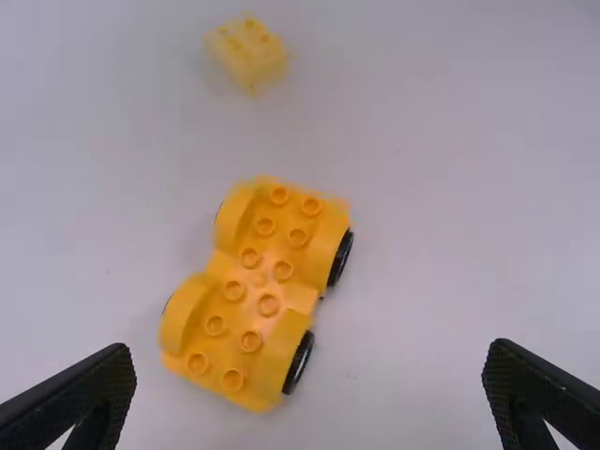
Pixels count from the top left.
1. For the pale block at (248,52) and the studs at (268,305), whose distance to the camera is larger?
pale block
2. Please report the distance between the lens and the surface at (176,109). Report lengths in millimetres.
226
3. What's the distance between the surface at (423,268) and the pale block at (248,52) (millimetres)?
157
4. Quick check: how far is the surface at (213,405) from the studs at (268,305) (millimetres)?
52
5. need distance the surface at (43,50) to the surface at (328,397)
Report lengths in millimetres.
295
